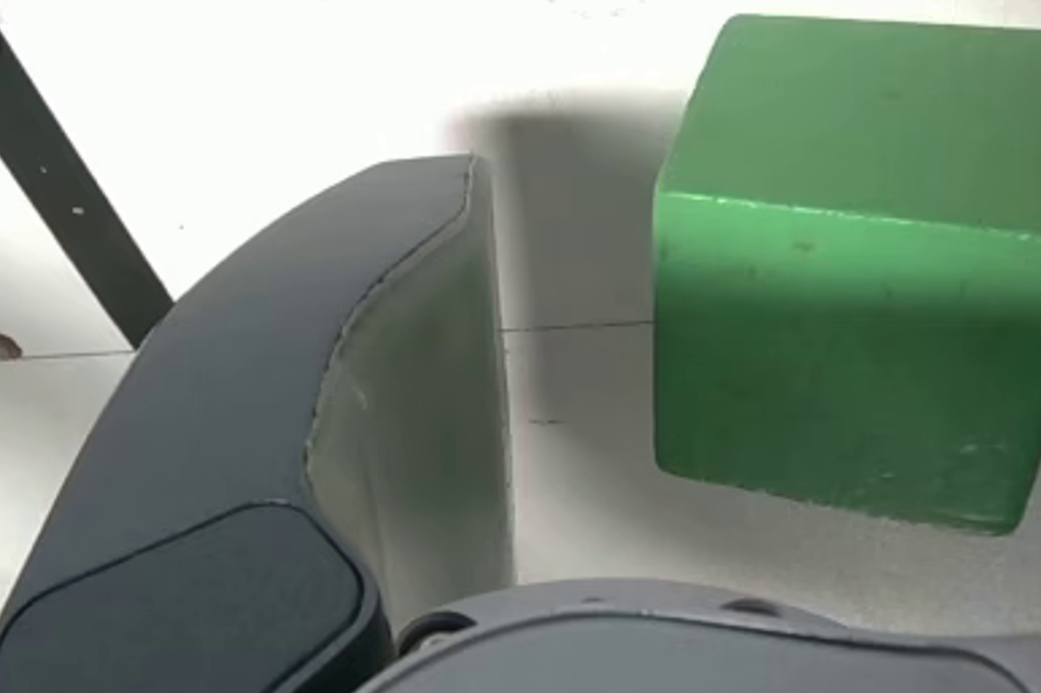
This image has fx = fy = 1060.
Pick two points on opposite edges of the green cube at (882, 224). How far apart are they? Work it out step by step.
Actual size ≈ 5.4 cm
Endpoints: (867, 509), (893, 25)
Size in pixels = √((893 − 867)² + (509 − 25)²) = 485 px
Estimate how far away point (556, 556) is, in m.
0.210
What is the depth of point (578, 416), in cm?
18.2
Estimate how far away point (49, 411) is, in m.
0.248
